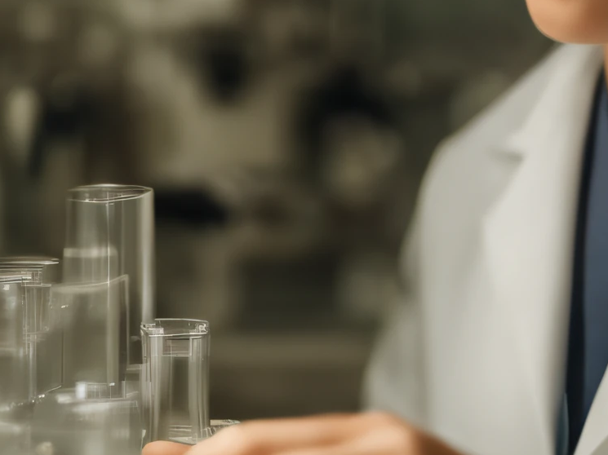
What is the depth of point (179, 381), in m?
0.672
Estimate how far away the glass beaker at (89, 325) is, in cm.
69.2
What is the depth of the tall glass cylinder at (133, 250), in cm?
71.0
